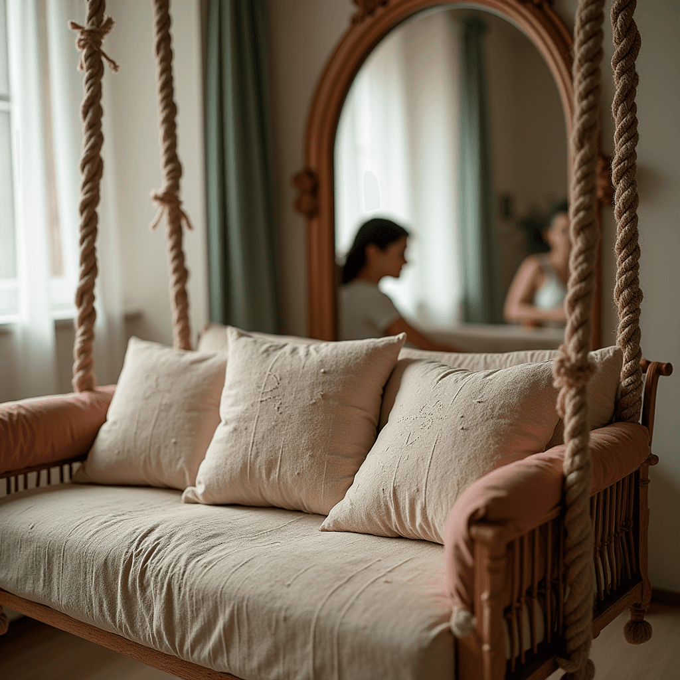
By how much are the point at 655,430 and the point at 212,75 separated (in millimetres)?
2061

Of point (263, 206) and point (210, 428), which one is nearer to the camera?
point (210, 428)

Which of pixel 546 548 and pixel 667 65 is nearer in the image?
pixel 546 548

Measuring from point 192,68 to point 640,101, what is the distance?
5.40ft

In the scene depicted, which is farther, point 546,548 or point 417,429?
point 417,429

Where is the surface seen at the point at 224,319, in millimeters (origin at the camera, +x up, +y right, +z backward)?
(83, -458, -2996)

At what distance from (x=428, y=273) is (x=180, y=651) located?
165cm

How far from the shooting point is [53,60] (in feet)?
8.43

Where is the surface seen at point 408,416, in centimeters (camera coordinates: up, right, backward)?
(-17, 16, -170)

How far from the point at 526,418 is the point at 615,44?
801 millimetres

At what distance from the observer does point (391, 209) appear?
2.84 m

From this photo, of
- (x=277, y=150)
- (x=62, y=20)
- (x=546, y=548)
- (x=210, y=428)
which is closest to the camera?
(x=546, y=548)

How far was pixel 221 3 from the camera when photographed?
2.88 meters

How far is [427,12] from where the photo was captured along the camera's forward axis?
105 inches

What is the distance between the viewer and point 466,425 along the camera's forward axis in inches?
62.1

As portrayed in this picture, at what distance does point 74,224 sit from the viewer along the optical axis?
2.65m

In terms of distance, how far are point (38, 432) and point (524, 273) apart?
1612 millimetres

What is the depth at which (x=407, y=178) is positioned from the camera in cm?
279

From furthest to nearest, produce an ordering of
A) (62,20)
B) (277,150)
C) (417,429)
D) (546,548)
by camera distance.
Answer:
(277,150) → (62,20) → (417,429) → (546,548)

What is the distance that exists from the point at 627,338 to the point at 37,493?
155 centimetres

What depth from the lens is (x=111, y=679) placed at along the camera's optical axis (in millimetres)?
2098

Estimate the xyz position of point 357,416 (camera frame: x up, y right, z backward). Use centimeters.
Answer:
(-19, 4, -183)

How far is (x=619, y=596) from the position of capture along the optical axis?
1639mm
